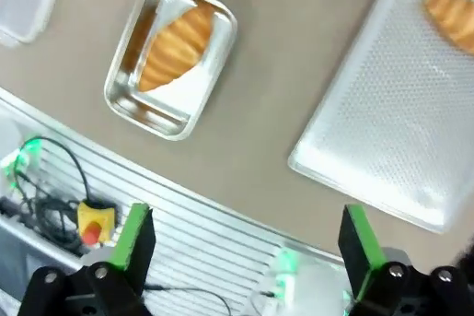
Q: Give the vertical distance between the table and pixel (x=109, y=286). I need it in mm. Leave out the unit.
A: 386
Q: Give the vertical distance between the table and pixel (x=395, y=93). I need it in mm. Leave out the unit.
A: 0
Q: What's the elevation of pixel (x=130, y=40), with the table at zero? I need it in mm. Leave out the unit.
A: 47
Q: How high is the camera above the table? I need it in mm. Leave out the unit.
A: 449
